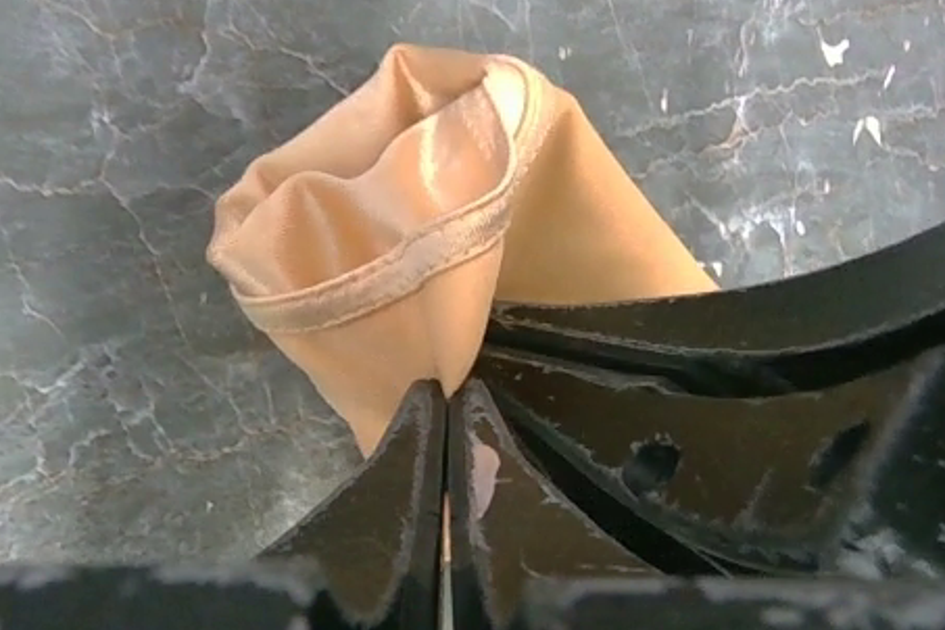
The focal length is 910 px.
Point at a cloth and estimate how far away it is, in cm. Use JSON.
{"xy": [449, 203], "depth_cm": 13.8}
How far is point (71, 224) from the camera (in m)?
0.161
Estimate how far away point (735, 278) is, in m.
0.229
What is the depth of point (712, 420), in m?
0.107
